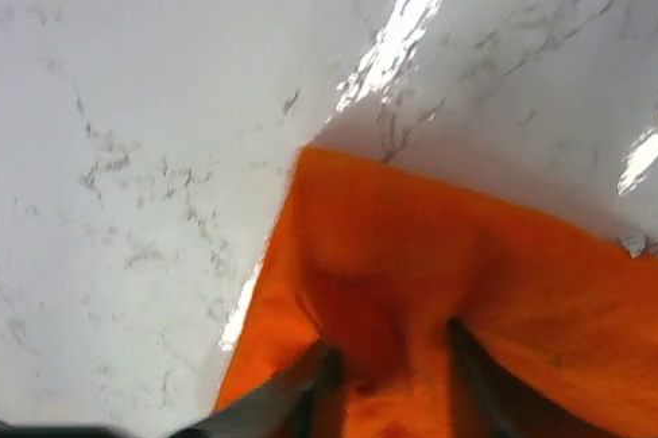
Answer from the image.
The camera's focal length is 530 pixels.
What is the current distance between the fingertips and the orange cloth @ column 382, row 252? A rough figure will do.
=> About 3 centimetres
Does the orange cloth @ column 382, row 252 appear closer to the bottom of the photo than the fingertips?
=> No
